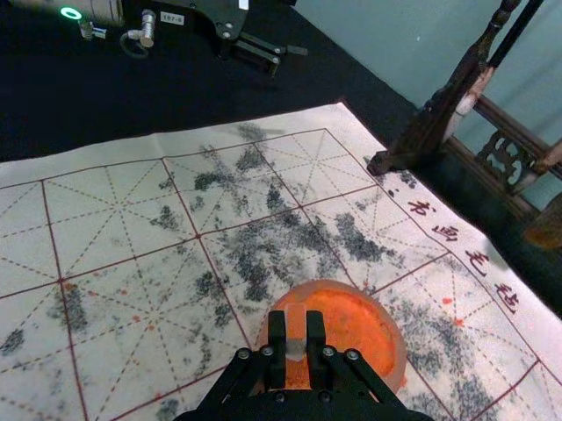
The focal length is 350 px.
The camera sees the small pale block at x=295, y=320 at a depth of 6.0 in.
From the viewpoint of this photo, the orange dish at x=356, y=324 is 9.4 in away.
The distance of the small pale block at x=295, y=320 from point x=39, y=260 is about 7.9 in.
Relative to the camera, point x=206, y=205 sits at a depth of 12.0 in.
